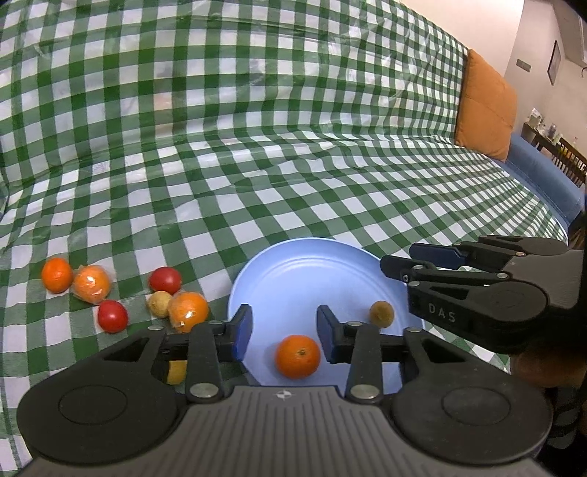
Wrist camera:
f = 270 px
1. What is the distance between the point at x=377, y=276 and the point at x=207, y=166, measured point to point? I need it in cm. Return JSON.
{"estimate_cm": 31}
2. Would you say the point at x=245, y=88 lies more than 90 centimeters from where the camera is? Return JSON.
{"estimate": false}
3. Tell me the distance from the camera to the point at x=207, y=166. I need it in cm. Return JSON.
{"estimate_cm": 42}
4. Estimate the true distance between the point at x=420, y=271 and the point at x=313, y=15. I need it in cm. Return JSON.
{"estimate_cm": 57}
